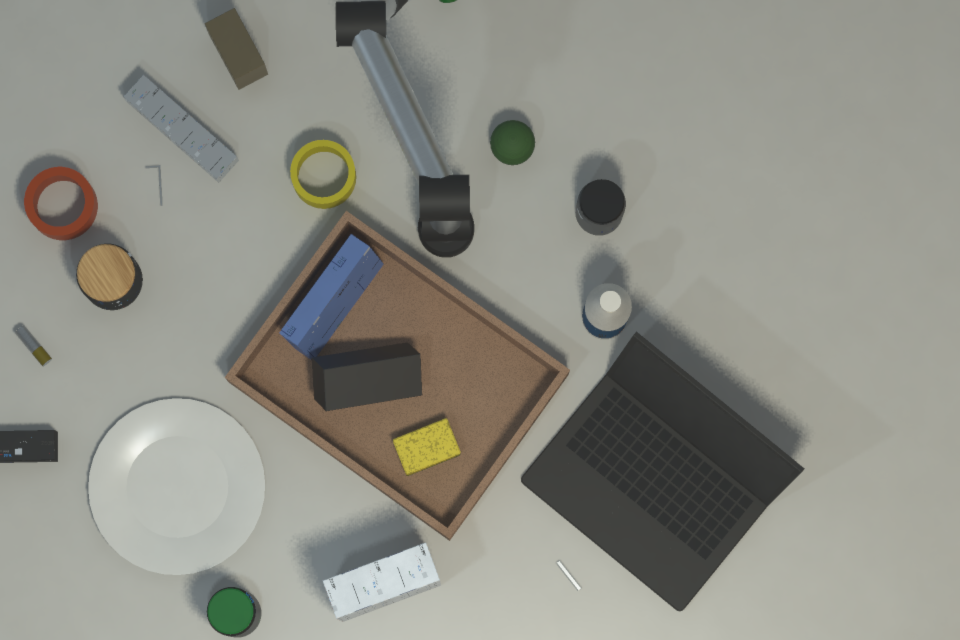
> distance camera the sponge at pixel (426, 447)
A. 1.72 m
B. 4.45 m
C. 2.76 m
B
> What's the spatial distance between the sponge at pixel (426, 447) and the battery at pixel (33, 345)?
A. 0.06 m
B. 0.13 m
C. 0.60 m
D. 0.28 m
C
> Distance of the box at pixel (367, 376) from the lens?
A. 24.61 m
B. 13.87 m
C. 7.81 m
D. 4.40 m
D
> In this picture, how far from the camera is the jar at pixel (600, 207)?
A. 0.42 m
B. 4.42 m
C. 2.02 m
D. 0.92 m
B
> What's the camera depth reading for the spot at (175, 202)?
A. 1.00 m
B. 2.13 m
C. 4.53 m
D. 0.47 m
C
